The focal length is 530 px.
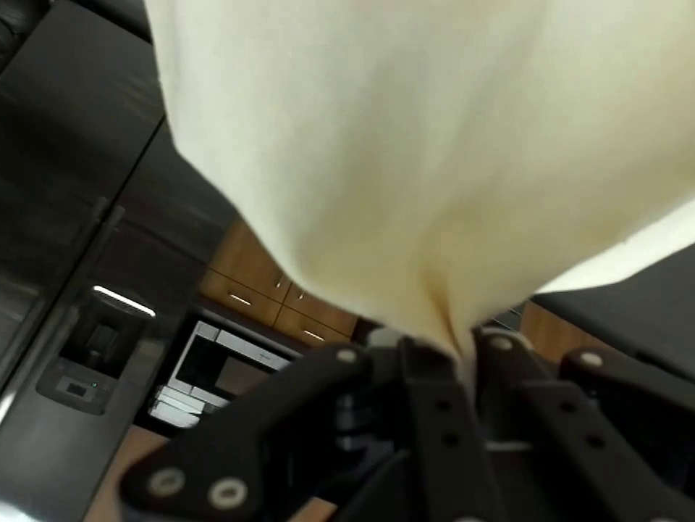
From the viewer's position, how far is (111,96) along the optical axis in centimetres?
197.7

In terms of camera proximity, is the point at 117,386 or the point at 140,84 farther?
the point at 140,84

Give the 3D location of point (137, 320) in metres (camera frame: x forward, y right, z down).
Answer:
(1.838, -0.731, 0.206)

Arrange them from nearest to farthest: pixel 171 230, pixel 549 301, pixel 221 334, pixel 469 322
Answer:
pixel 469 322, pixel 171 230, pixel 221 334, pixel 549 301

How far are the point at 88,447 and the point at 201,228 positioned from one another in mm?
842

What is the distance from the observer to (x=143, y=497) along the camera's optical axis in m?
0.078

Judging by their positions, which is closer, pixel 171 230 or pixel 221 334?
pixel 171 230

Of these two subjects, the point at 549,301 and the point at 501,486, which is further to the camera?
the point at 549,301

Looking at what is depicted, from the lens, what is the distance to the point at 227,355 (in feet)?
7.597

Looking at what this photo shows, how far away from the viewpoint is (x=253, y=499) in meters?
0.084

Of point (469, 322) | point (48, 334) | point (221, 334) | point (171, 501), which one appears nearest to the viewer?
point (171, 501)

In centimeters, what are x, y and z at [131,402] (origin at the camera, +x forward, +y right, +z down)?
(177.9, -73.0, 47.6)

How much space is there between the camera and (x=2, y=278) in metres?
1.684

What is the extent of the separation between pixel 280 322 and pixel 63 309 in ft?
2.819

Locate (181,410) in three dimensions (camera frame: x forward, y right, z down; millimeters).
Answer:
(2301, -725, 653)

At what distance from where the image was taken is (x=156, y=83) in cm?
205.7

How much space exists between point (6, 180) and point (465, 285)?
79.49 inches

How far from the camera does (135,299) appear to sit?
184.5 cm

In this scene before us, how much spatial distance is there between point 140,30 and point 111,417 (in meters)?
1.465

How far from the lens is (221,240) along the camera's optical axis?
2.061 m

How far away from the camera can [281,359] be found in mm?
2324

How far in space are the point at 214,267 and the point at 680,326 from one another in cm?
221.8
